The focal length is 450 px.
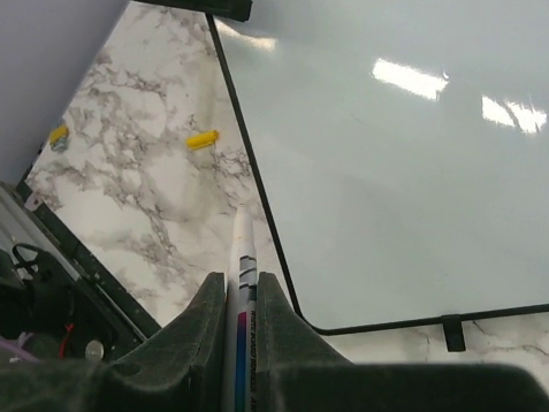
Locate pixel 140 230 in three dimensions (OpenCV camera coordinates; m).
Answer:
(-0.164, 0.030, 0.551)

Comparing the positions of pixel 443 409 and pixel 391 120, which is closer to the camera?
pixel 443 409

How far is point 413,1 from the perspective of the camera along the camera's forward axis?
297 millimetres

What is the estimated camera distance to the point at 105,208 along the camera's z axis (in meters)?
0.593

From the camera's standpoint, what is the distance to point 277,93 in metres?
0.342

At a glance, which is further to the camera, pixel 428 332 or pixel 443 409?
pixel 428 332

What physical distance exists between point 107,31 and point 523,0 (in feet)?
2.137

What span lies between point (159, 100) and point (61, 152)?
0.193 meters

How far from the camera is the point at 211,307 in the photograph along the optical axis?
0.112 metres

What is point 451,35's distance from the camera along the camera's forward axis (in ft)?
0.962

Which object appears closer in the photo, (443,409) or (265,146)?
(443,409)

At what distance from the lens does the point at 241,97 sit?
35.4 cm

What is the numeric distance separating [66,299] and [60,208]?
14.9cm

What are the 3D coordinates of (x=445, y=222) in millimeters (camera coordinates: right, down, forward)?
(120, 12, 319)

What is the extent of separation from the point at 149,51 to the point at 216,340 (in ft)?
2.026

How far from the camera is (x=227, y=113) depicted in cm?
53.6

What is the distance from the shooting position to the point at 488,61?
11.38 inches

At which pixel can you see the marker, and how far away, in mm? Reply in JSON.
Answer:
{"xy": [242, 277], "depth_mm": 136}
